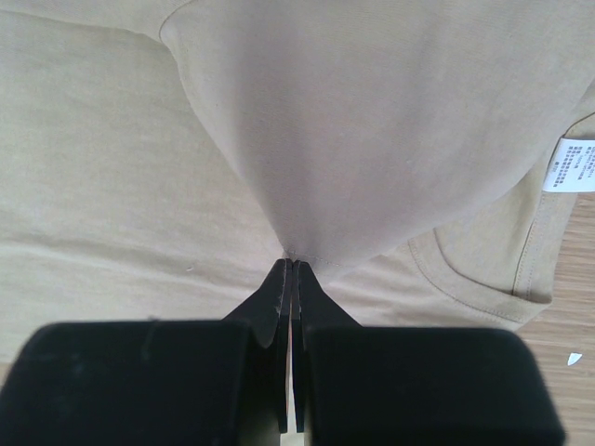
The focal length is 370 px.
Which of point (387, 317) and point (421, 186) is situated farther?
point (387, 317)

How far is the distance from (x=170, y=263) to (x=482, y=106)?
0.680 feet

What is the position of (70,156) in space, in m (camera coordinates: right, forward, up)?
(-0.130, 0.205, 0.038)

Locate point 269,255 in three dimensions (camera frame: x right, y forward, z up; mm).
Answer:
(-19, 236, -21)

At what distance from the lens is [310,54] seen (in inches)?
7.05

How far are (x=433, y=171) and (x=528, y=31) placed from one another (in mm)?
78

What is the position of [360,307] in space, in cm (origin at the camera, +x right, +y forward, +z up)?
(4.3, 25.5, -5.9)

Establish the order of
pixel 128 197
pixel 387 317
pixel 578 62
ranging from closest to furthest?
pixel 578 62
pixel 128 197
pixel 387 317

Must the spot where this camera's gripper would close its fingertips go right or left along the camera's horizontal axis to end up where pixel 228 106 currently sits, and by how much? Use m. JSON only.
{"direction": "left", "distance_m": 0.034}

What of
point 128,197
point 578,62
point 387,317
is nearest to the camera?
point 578,62

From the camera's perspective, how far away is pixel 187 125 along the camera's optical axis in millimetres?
196

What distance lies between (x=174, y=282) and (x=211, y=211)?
0.205 feet

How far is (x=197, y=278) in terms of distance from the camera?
0.804 ft

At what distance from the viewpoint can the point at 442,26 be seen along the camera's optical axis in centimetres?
17.1

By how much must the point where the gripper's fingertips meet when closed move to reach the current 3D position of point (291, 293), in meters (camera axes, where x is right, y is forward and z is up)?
(0.001, -0.045, -0.002)

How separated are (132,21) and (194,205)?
0.099 m

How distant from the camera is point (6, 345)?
280mm

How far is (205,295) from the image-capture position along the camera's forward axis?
252mm

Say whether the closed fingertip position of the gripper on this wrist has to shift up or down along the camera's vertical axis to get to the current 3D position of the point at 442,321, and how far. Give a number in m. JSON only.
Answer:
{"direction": "down", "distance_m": 0.053}

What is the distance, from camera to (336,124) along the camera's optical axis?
0.196 metres

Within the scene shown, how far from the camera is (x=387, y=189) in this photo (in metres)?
0.212

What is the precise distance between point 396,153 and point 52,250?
0.225 m

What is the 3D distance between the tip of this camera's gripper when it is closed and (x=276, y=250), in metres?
0.085

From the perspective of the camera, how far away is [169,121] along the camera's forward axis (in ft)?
0.639

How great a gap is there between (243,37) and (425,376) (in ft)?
0.594

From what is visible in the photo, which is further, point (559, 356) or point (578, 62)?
point (559, 356)

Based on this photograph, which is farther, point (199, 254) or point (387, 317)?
point (387, 317)
